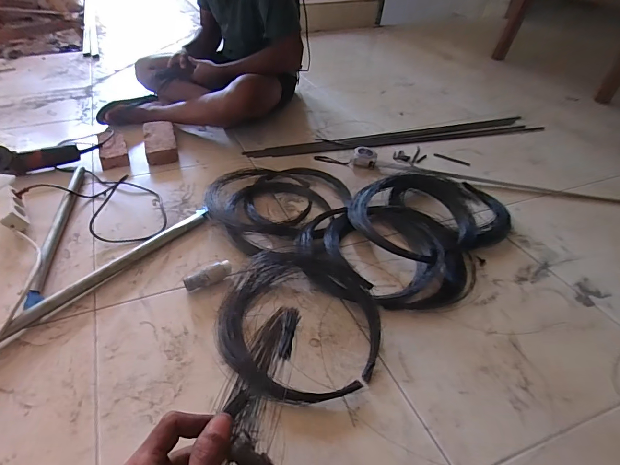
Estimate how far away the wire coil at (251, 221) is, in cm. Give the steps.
Edges: (219, 222), (332, 175)
Physical span ~ 33.4 cm
Apparent span = sqrt((332 - 219)**2 + (222 - 175)**2) = 122 px
Focal length ~ 360 px
Distance from the camera = focal length * physical span / apparent span = 360 * 33.4 / 122 = 98.6 cm
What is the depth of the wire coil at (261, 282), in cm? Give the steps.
Edges: (216, 330), (380, 329)
Physical span ~ 31.7 cm
Apparent span = sqrt((380 - 216)**2 + (330 - 329)**2) = 164 px
Distance from the camera = focal length * physical span / apparent span = 360 * 31.7 / 164 = 69.6 cm
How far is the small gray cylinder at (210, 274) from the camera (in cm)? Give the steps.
Edges: (184, 286), (231, 265)
Physical span ~ 11.2 cm
Apparent span = sqrt((231 - 184)**2 + (286 - 265)**2) = 51 px
Distance from the camera = focal length * physical span / apparent span = 360 * 11.2 / 51 = 79.1 cm
